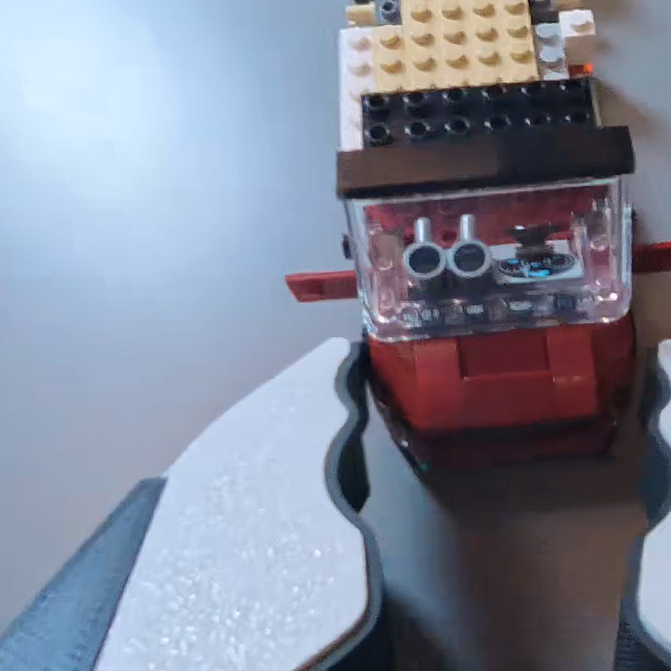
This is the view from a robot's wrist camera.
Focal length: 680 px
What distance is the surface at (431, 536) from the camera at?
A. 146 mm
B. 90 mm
A. 146 mm

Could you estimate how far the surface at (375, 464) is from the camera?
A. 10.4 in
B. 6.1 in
B. 6.1 in

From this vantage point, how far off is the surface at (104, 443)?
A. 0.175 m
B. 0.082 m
A. 0.175 m

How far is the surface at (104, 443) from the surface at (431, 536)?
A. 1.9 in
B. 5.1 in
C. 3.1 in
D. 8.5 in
C. 3.1 in

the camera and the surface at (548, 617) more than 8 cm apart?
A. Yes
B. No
A. Yes

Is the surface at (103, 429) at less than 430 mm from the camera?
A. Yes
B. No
A. Yes

